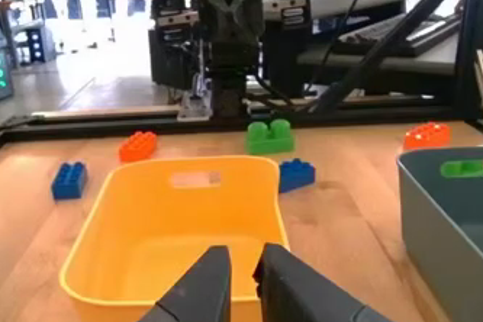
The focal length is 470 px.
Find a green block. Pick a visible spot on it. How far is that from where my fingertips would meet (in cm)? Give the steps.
Where the fingertips would meet: pixel (244, 273), depth ≈ 11.0 cm
Green block: pixel (270, 141), depth ≈ 63.9 cm
Ahead = object depth - fingertip depth = 63.9 - 11.0 = 52.9 cm
Right of the fingertips ≈ 8.4 cm
Down from the fingertips ≈ -8.7 cm
Distance = √(ahead² + right² + down²) = √(52.9² + 8.4² + (-8.7)²) = 54.3 cm
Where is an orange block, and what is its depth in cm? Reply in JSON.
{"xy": [137, 148], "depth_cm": 64.6}
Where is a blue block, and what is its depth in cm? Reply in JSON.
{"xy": [70, 180], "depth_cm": 54.7}
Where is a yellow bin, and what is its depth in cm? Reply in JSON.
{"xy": [176, 206], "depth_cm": 43.1}
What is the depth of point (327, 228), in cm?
45.2
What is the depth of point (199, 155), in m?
0.652
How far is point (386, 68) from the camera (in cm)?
83.0
